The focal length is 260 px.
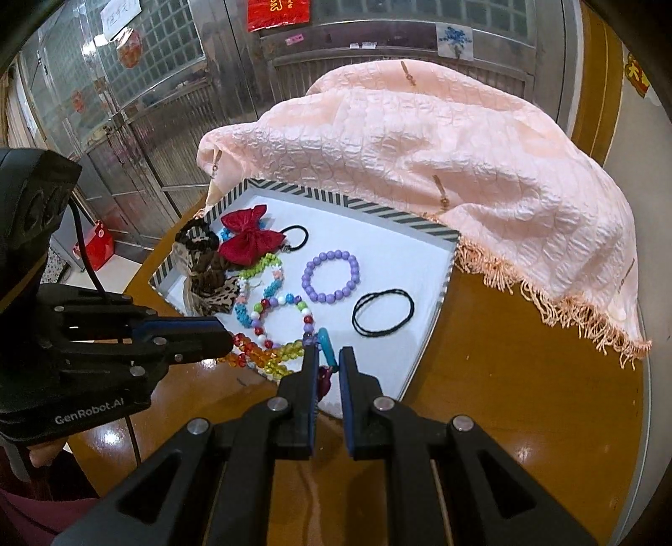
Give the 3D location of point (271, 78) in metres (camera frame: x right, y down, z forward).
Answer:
(-0.138, -0.542, 0.495)

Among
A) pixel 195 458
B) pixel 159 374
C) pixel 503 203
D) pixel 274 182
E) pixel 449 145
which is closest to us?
pixel 195 458

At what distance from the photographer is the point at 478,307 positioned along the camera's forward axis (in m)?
0.24

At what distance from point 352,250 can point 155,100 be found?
98.8 centimetres

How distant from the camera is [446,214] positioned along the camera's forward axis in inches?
12.03

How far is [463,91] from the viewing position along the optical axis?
30.7cm

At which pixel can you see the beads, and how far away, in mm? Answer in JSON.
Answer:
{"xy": [269, 355], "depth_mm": 138}

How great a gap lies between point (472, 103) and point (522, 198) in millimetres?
251

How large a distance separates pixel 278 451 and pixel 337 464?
0.16 meters

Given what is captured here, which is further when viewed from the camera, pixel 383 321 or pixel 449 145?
pixel 449 145

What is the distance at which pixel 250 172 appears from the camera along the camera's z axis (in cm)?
39.2

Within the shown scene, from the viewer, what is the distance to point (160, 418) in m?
0.22

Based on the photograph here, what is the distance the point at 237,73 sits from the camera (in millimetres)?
496

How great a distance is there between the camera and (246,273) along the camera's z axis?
0.986 ft

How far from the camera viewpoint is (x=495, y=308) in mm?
240

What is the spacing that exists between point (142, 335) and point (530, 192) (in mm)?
357

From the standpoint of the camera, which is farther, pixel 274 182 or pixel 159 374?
pixel 274 182

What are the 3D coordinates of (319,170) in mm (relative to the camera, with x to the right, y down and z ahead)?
(-8, -167, 342)
